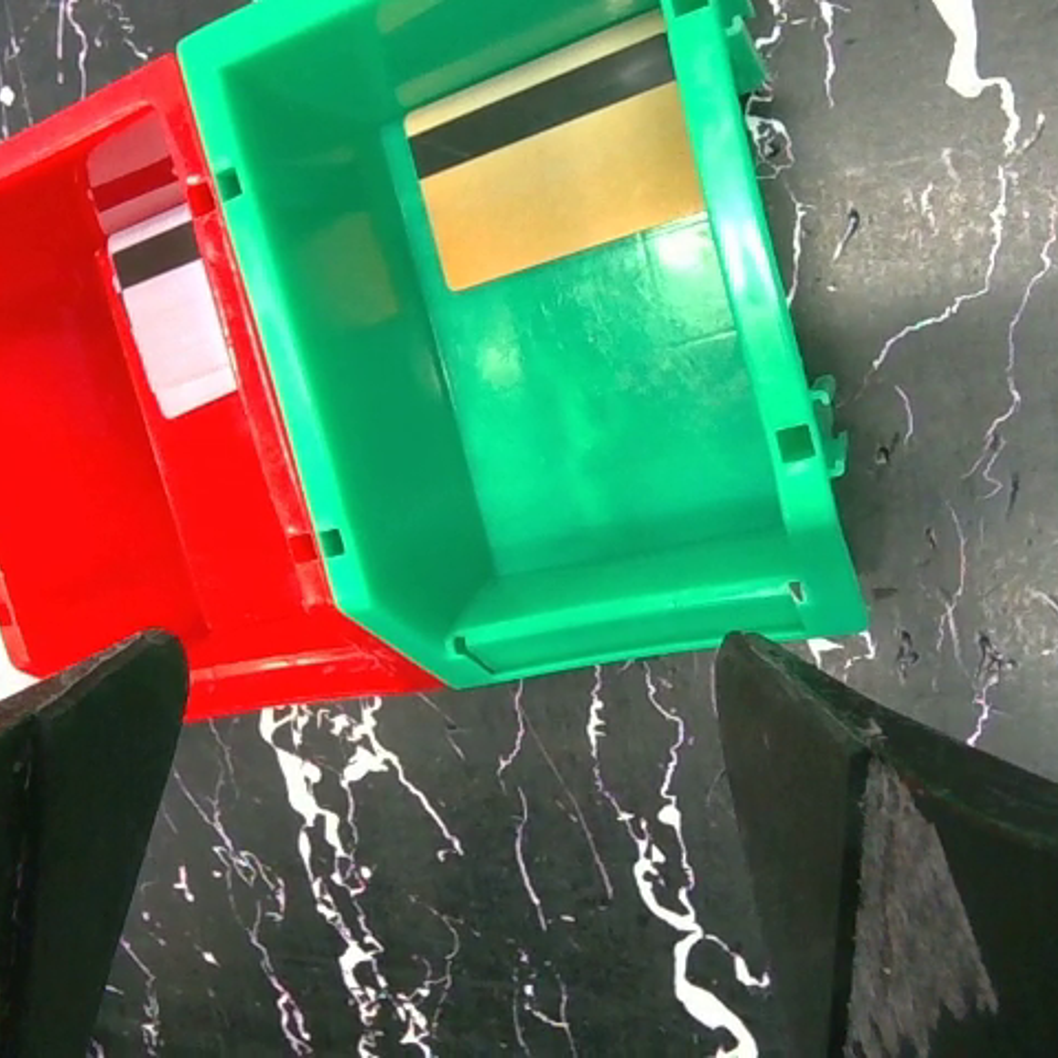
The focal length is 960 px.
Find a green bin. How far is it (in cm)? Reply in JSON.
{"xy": [565, 441], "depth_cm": 28.9}
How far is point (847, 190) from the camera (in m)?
0.25
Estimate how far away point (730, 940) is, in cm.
30.9
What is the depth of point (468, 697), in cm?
32.6
